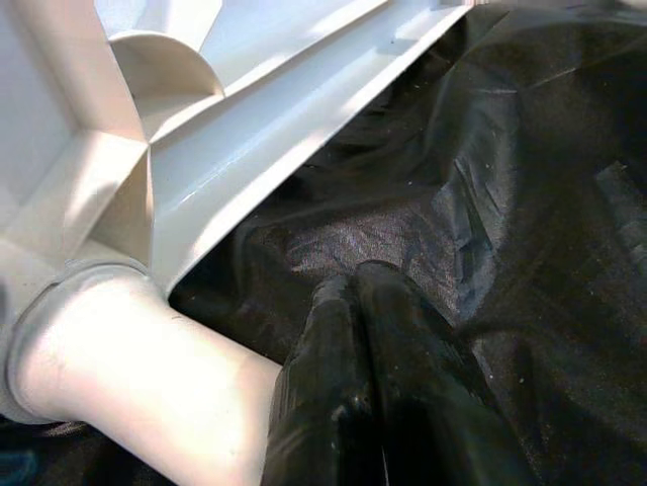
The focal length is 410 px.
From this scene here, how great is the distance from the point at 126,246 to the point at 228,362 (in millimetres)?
52

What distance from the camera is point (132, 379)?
8.9cm

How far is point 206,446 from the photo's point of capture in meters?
0.08

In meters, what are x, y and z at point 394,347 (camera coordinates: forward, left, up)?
(0.062, -0.011, -0.017)

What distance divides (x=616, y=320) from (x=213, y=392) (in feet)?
0.38

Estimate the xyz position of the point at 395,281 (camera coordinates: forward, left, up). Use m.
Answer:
(0.076, -0.013, -0.008)

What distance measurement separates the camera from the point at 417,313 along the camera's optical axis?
2.64 inches

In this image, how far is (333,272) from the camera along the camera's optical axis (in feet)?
0.43

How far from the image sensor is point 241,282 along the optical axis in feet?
0.44

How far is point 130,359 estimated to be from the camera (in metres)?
0.09

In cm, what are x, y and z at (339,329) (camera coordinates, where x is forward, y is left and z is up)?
(6.8, -0.2, -1.5)

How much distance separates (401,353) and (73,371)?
77mm

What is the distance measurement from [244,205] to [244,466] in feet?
0.34

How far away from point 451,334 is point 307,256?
0.08 m

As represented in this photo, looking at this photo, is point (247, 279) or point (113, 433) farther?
point (247, 279)

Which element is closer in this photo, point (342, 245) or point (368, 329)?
point (368, 329)

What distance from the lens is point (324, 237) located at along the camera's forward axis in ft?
0.47

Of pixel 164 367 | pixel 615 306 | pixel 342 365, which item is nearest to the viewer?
pixel 342 365

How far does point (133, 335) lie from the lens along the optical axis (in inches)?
3.71

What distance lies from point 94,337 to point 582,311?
0.447 feet

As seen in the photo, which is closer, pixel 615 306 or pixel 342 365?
pixel 342 365

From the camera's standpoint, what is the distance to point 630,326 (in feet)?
0.39

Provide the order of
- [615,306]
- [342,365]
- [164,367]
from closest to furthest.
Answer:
[342,365] → [164,367] → [615,306]
